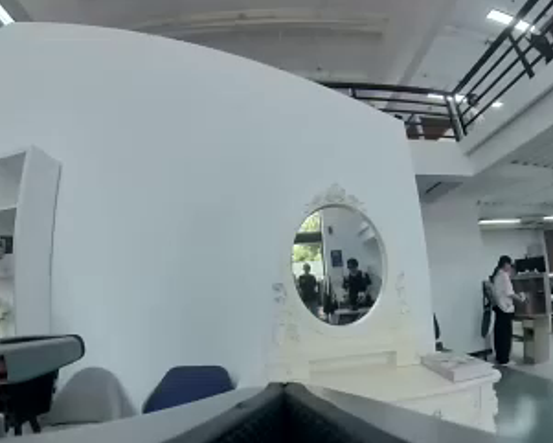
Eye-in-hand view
Q: I wonder if the spot at (x=68, y=309) is further away from the camera than the spot at (x=482, y=83). (yes/no)
A: no
Q: Which of the spot at (x=474, y=138) and the spot at (x=300, y=214) is at the greater distance from the camera?
A: The spot at (x=474, y=138), it's more distant.
Q: How far is the spot at (x=92, y=155) from me, looking through this camera?
A: Maybe 137 centimeters.
Q: Does the gap between the lens and the spot at (x=188, y=232) exceed 200 centimeters? (yes/no)
A: no
Q: Compute the depth of the spot at (x=258, y=120) in camera coordinates.
A: It's roughly 141 centimeters from the lens.
